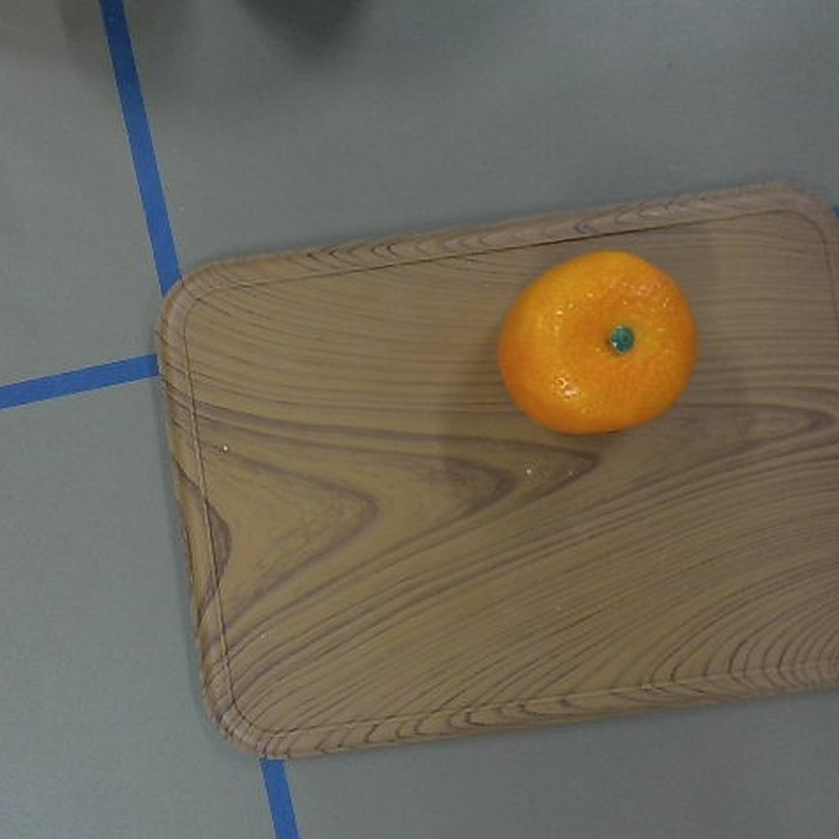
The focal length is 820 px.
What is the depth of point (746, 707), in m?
0.36
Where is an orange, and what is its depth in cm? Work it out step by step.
Position in the image: (597, 343)
Edge pixels: (498, 342), (696, 342)
Span in the image = 696 - 498 = 198 px
Physical span ~ 7.3 cm
Distance from the camera = focal length * physical span / span in the image = 820 * 7.3 / 198 = 30.2 cm
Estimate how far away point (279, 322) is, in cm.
35.7
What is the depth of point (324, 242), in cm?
36.8
